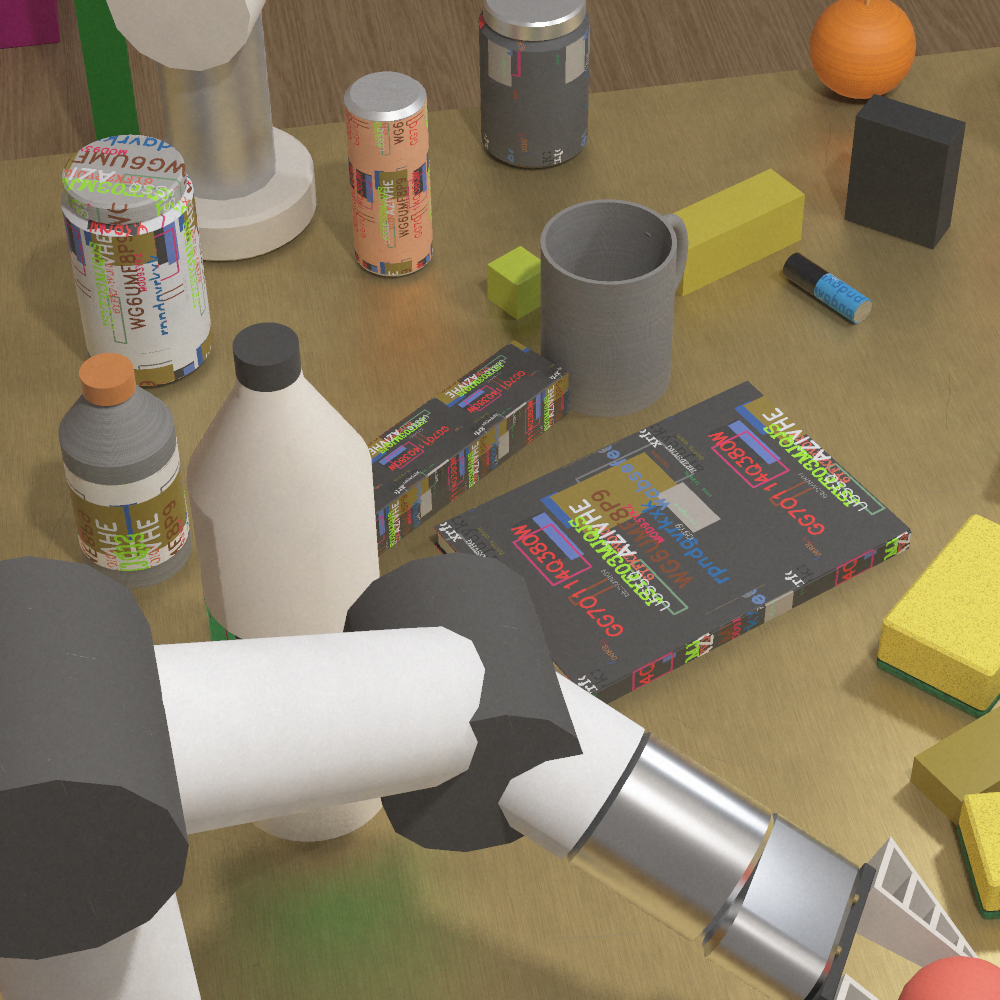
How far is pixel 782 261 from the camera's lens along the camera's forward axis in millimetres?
1598

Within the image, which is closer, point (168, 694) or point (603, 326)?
point (168, 694)

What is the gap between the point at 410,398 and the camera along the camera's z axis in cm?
150.5

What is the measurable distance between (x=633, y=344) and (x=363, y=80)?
254 millimetres

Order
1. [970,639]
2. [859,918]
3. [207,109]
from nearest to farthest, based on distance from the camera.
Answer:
[859,918], [970,639], [207,109]

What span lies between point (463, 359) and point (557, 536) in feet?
0.611

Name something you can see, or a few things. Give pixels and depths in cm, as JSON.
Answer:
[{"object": "box", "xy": [462, 437], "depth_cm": 142.6}, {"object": "block", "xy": [739, 227], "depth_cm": 156.6}]

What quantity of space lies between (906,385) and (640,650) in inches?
11.75

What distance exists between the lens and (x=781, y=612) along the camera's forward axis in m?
1.367

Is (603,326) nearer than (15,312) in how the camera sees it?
Yes

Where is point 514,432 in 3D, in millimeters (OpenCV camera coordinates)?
(9, -41, 1453)

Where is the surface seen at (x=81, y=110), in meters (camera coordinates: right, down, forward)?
(-0.590, -0.549, 3.336)

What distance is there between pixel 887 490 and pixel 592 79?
6.646ft

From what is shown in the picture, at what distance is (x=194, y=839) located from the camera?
125.9 centimetres

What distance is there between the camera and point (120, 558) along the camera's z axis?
4.502ft

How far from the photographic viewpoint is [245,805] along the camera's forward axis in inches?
31.34

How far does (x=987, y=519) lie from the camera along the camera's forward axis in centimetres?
136.6

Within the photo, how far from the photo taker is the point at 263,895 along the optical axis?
1.232 m
